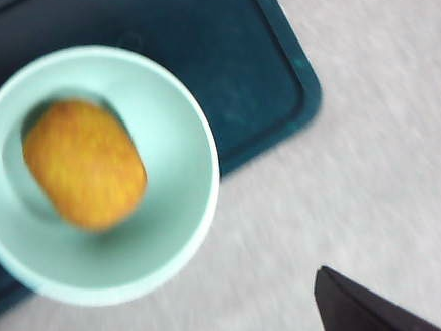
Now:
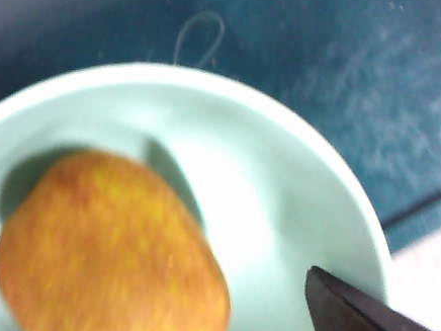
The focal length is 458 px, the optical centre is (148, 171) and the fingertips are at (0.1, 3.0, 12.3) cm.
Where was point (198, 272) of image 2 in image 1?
[128, 154]
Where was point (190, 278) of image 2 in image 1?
[124, 155]
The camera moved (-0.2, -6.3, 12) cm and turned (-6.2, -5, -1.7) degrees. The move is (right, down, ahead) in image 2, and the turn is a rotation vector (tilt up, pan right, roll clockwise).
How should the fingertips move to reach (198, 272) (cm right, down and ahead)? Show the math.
Match in image 1: (128, 154)
Lens distortion: small
Corrected for the turn = (128, 154) rotated by (6.2, 5, 1.7) degrees = (169, 104)
Disparity in y = 104 - 272 = -168 px
Pixels from centre = 104 - 171 = -67 px
Depth = (focal length * move down - pixels from centre * move ahead) / disparity = (458 * (-6.3) - (-67) * 12) / (-168) = (-2885.4 - (-804)) / (-168) = -2081.4 / (-168) = 12.4 cm
Right of the camera = (x - centre x) * depth / focal length = (198 - 148) * 12.4 / 458 = 1.4 cm
Down from the camera = (y - centre y) * depth / focal length = (272 - 171) * 12.4 / 458 = 2.7 cm
From the fingertips = (right, down, depth) - fingertips = (1.4, 2.7, 12.4) - (0.1, 3.0, 12.3) = (1.3, -0.3, 0.1) cm
Between the fingers? yes
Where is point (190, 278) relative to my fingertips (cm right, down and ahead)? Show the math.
Match in image 1: (124, 155)
Lens distortion: small
Corrected for the turn = (124, 155) rotated by (6.2, 5, 1.7) degrees = (165, 105)
Disparity in y = 105 - 278 = -173 px
Pixels from centre = 105 - 171 = -66 px
Depth = (focal length * move down - pixels from centre * move ahead) / disparity = (458 * (-6.3) - (-66) * 12) / (-173) = (-2885.4 - (-792)) / (-173) = -2093.4 / (-173) = 12.1 cm
Right of the camera = (x - centre x) * depth / focal length = (190 - 148) * 12.1 / 458 = 1.1 cm
Down from the camera = (y - centre y) * depth / focal length = (278 - 171) * 12.1 / 458 = 2.8 cm
From the fingertips = (right, down, depth) - fingertips = (1.1, 2.8, 12.1) - (0.1, 3.0, 12.3) = (1.0, -0.2, -0.2) cm
Between the fingers? yes
